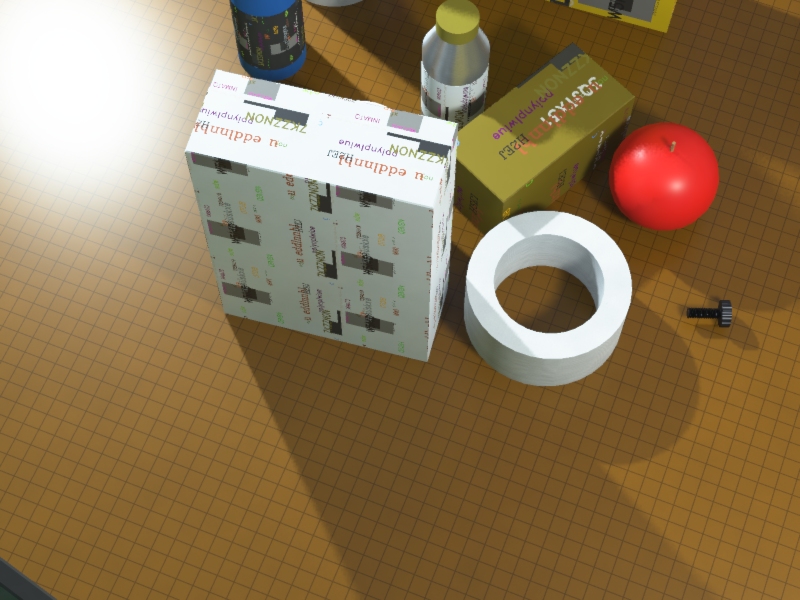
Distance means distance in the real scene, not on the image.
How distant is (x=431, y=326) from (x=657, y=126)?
0.714 ft

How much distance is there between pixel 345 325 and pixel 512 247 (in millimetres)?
128

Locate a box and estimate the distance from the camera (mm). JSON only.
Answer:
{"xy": [539, 139], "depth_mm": 1066}

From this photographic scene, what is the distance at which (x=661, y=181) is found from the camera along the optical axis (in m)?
1.053

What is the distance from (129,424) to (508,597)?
0.284 m

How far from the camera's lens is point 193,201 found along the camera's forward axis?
3.679 feet

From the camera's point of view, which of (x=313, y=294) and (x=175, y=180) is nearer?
(x=313, y=294)

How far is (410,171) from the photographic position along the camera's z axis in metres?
0.876

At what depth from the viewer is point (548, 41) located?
3.882 feet

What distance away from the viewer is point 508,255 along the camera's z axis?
106.1cm

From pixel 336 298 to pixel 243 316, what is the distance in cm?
9.8

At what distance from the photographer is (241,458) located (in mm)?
1034

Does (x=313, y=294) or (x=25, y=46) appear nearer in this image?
(x=313, y=294)

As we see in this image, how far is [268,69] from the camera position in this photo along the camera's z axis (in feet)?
3.782

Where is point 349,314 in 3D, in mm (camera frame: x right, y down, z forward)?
(-34, 10, 1027)

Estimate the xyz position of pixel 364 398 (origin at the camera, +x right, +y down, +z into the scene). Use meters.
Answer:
(-0.025, 0.068, 1.053)

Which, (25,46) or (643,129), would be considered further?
(25,46)

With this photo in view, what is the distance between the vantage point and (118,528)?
101.3cm
